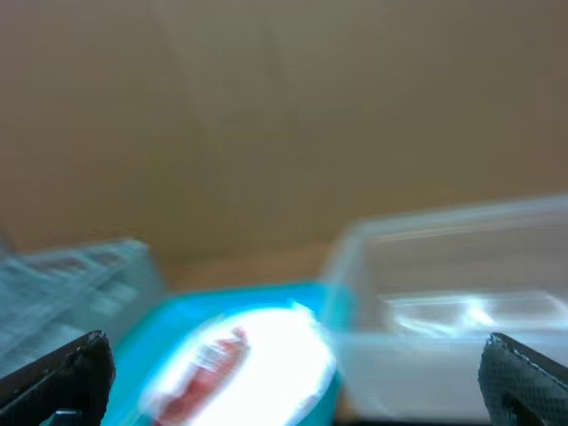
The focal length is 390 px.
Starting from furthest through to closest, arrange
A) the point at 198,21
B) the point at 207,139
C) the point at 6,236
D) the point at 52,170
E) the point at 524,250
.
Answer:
the point at 6,236
the point at 52,170
the point at 207,139
the point at 198,21
the point at 524,250

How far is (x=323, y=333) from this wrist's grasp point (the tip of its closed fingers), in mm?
195

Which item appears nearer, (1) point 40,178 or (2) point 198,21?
(2) point 198,21

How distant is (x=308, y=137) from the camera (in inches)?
23.52

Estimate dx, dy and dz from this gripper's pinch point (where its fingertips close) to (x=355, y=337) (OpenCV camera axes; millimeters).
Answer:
(48, 53, 172)

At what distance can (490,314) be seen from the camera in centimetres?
36.7

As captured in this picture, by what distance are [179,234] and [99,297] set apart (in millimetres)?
239

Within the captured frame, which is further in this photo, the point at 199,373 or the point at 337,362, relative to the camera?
the point at 199,373

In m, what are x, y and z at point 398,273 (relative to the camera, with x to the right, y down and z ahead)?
(0.126, 0.067, 0.420)

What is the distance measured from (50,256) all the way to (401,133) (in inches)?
26.19

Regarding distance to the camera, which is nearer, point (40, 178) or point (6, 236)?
point (40, 178)

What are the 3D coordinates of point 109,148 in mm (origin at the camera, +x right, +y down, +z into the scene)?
(-319, -118, 710)

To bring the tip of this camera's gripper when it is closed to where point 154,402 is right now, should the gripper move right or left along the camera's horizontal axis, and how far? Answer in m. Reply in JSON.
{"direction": "left", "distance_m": 0.131}

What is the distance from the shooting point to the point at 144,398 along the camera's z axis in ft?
1.373

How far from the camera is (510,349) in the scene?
0.082m

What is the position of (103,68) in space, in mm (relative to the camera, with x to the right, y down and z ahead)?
(-300, -241, 643)

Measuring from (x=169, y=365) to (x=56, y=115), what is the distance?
53.7cm

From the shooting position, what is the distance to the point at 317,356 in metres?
0.363

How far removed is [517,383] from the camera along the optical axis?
0.257 feet

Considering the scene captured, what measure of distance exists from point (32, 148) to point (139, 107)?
0.274 m

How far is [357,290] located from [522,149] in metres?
0.344

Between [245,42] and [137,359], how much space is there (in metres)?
0.462

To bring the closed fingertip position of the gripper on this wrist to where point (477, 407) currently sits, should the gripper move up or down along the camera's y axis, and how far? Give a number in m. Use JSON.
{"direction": "down", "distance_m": 0.095}

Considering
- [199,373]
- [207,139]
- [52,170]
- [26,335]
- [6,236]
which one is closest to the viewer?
[199,373]

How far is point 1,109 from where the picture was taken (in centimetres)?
74.2

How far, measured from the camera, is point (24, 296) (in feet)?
2.440

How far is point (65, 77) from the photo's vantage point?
671 mm
